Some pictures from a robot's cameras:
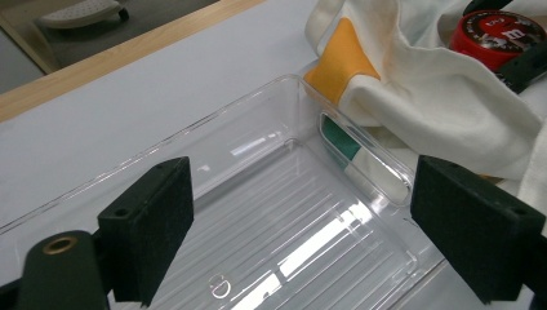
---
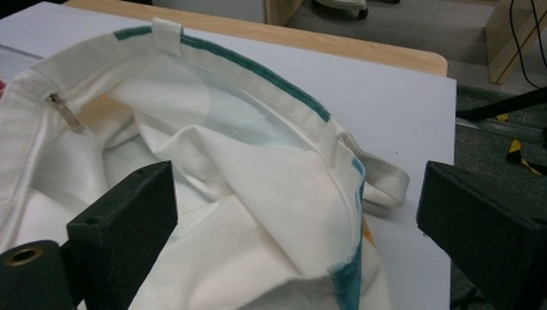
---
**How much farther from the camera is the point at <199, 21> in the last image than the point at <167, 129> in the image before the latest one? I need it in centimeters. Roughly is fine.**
25

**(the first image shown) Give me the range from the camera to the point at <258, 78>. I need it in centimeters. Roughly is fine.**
33

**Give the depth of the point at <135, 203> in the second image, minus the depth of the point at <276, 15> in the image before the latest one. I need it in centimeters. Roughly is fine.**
-33

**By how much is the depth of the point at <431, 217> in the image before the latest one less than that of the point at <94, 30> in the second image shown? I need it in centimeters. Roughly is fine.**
41

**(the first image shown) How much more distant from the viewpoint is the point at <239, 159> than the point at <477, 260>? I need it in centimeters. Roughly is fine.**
20

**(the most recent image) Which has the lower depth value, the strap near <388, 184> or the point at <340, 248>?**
point at <340, 248>

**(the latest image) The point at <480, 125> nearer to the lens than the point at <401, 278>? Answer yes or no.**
No.

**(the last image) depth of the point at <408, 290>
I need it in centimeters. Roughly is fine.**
21

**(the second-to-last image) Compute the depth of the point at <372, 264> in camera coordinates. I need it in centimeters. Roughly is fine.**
20

